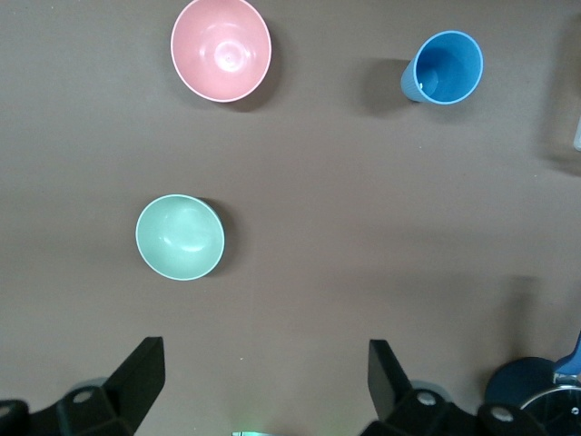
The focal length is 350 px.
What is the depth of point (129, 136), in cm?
54.7
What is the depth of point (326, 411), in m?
0.65
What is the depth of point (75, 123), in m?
0.54
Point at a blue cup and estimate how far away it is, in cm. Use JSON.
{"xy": [442, 74], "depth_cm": 49.3}
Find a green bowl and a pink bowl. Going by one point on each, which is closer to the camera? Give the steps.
Green bowl: pixel (178, 231), depth ≈ 57.4 cm
Pink bowl: pixel (221, 36), depth ≈ 49.5 cm
Comparison: 49.5 < 57.4
Answer: pink bowl
